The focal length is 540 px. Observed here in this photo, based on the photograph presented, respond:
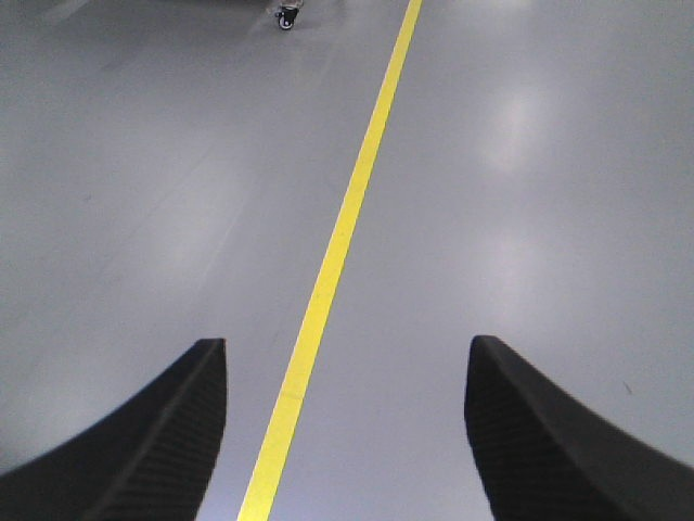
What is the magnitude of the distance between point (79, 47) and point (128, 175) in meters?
0.929

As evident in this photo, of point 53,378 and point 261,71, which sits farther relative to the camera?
point 261,71

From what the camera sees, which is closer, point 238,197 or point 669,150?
point 238,197

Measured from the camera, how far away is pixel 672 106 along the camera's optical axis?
193.6 centimetres

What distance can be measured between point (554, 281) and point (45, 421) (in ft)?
4.015

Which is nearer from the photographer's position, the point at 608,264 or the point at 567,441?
the point at 567,441

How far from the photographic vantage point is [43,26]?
7.768ft

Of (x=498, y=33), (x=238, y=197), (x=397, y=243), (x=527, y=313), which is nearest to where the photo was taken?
(x=527, y=313)

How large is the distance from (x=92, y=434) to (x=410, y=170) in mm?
1648

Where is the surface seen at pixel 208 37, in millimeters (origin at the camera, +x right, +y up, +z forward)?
(-585, 869, 2295)

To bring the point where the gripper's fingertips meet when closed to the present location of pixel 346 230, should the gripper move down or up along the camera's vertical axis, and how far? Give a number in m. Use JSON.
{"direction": "up", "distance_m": 0.062}

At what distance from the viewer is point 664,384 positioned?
118.8 cm

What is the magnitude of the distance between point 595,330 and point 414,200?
1.971ft

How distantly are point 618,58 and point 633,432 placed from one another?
5.362 ft

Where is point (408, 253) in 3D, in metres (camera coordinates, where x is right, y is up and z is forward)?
(0.167, -0.031, 1.452)

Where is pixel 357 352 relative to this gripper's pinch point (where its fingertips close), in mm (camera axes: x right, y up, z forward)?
(25, -226, 1122)

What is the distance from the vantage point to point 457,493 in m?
1.032

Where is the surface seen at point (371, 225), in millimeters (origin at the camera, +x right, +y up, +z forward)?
(71, 48, 1525)

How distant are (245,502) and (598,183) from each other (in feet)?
4.344

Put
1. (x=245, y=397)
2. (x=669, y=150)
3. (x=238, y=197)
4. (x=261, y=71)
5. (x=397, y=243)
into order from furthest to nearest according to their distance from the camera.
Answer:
1. (x=261, y=71)
2. (x=669, y=150)
3. (x=238, y=197)
4. (x=397, y=243)
5. (x=245, y=397)

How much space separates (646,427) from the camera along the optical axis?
112.2 centimetres

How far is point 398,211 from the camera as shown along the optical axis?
5.140ft

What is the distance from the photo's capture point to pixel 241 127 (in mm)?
1850

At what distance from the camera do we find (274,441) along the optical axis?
1.100 m

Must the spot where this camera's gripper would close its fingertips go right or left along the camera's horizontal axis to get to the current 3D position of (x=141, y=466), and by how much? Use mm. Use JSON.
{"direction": "left", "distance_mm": 29}

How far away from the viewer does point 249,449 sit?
1088mm

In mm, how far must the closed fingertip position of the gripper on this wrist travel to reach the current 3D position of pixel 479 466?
60
